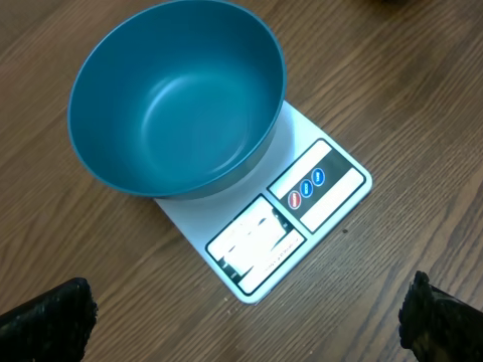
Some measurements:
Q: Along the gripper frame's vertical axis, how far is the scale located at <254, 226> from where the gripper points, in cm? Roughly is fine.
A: Down: 8 cm
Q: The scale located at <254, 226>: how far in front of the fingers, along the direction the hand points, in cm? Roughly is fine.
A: 16 cm
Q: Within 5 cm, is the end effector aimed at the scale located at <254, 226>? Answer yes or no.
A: No
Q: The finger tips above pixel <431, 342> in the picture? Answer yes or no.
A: Yes
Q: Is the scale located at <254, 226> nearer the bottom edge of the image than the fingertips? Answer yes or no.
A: No
